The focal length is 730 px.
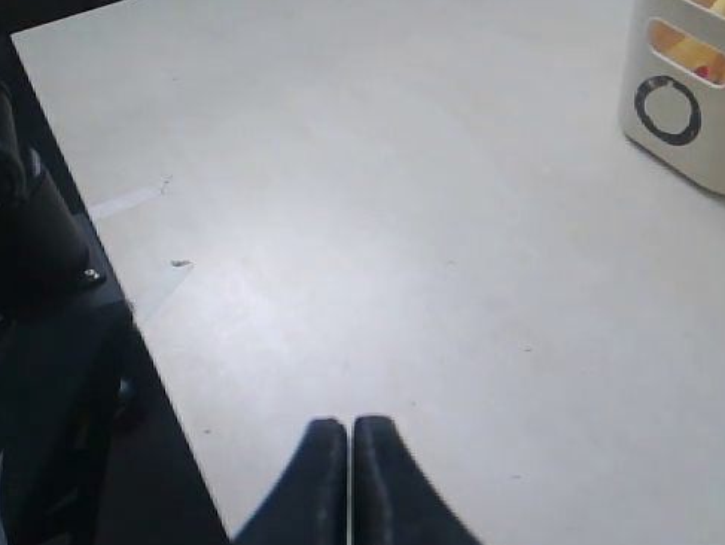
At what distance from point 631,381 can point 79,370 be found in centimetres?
37.0

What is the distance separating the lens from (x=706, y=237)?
1.822 feet

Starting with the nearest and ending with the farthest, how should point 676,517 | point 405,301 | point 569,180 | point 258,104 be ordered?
point 676,517, point 405,301, point 569,180, point 258,104

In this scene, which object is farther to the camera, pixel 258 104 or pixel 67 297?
pixel 258 104

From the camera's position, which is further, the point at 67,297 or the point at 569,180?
the point at 569,180

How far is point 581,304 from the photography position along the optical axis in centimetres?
52.0

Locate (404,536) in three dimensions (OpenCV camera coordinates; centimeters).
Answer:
(0.5, 2.9, 8.0)

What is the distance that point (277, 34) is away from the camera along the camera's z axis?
814 millimetres

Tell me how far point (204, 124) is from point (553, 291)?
37.4 cm

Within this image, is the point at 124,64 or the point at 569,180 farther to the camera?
the point at 124,64

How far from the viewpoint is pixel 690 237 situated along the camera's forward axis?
0.56 metres

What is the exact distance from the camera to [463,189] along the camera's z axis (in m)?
0.61

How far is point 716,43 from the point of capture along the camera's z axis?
19.75 inches

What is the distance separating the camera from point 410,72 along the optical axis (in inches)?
29.15

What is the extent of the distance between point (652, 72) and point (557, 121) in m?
0.11

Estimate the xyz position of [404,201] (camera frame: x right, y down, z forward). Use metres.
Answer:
(0.035, -0.059, 0.609)

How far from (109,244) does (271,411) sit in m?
0.22

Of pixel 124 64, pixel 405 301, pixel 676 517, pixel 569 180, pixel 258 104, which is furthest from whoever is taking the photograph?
pixel 124 64

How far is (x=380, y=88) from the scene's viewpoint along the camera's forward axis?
28.59 inches

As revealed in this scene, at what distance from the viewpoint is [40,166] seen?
48.7cm

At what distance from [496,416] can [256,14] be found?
58.6cm

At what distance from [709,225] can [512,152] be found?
167mm

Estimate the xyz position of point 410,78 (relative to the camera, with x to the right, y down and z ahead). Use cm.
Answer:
(4.7, -19.4, 73.4)
